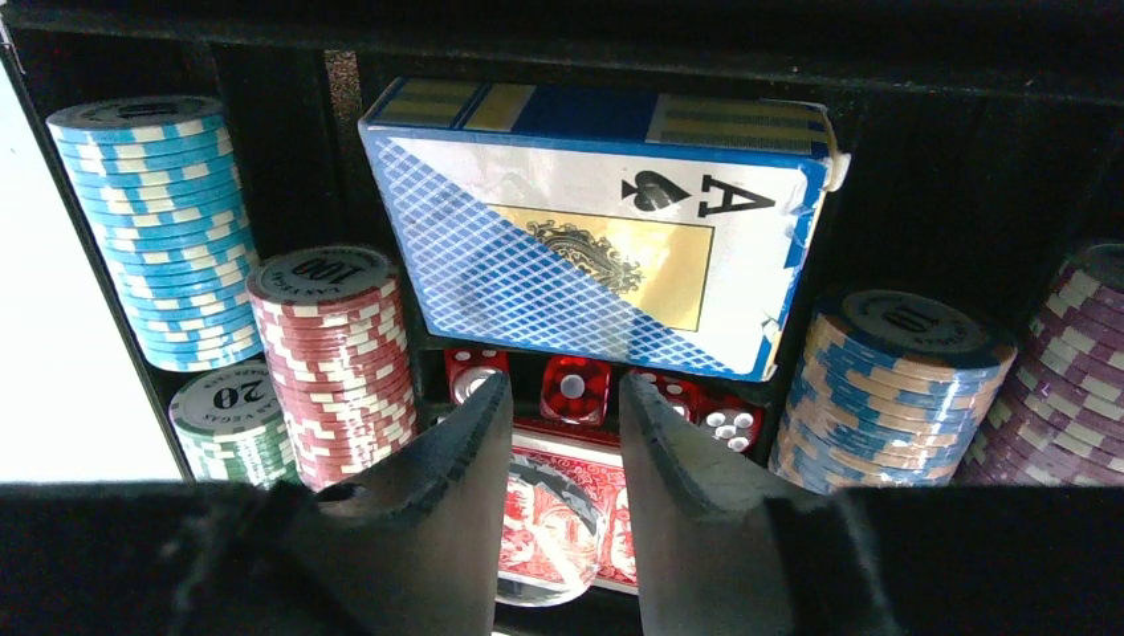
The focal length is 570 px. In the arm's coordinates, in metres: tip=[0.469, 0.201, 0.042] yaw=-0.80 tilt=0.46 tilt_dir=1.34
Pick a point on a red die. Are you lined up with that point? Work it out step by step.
Red die: pixel (469, 363)
Spot straight below the gripper: (573, 366)
Error right in the picture ≈ -0.030 m
Error up in the picture ≈ -0.003 m
Picture right, in the arm's axes = (cos(yaw), sin(yaw)) = (cos(-0.80), sin(-0.80)) = (0.697, -0.717)
Picture up, in the arm's axes = (-sin(yaw), cos(yaw)) = (0.717, 0.697)
Move = error right * picture right + error up * picture up = -0.030 * (0.697, -0.717) + (-0.003) * (0.717, 0.697) = (-0.023, 0.019) m
New position = tip + move = (0.469, 0.201) + (-0.023, 0.019) = (0.446, 0.220) m
Length of the move = sqrt((-0.023)^2 + 0.019^2) = 0.030 m
Lined up (within 0.02 m)? 0.030 >= 0.02, so no
